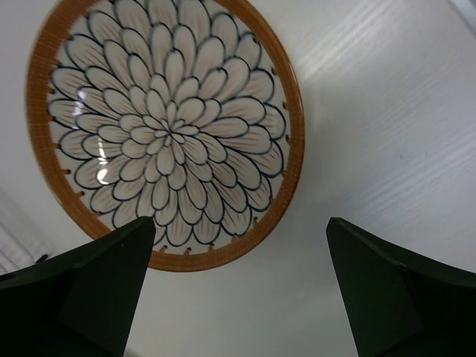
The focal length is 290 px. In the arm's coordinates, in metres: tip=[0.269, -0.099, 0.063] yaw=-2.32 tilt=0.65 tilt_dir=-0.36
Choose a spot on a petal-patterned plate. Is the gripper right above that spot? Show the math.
Petal-patterned plate: pixel (164, 107)
Spot straight below the gripper: (262, 191)
Error right in the picture ≈ -0.078 m
Error up in the picture ≈ 0.057 m
Picture right, in the arm's axes = (cos(yaw), sin(yaw)) = (cos(-2.32), sin(-2.32)) = (-0.681, -0.732)
Picture up, in the arm's axes = (-sin(yaw), cos(yaw)) = (0.732, -0.681)
Move = error right × picture right + error up × picture up = -0.078 × (-0.681, -0.732) + 0.057 × (0.732, -0.681) = (0.095, 0.018) m
Target = tip + move = (0.269, -0.099) + (0.095, 0.018) = (0.364, -0.081) m
Distance to move = √(0.095² + 0.018²) = 0.097 m
Lined up (within 0.02 m)? 0.097 ≥ 0.02, so no
